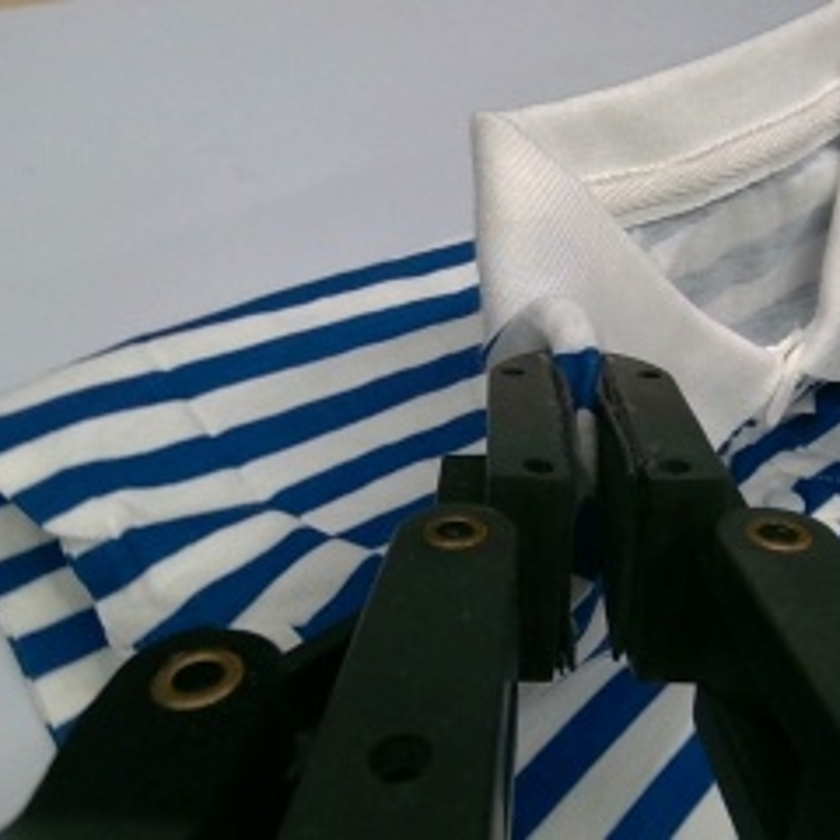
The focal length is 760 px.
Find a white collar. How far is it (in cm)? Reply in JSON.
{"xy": [600, 159], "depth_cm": 13.0}
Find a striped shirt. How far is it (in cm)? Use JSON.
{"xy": [187, 481], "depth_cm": 16.0}
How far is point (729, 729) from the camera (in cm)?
7.3
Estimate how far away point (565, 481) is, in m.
0.08
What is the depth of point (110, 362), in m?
0.17
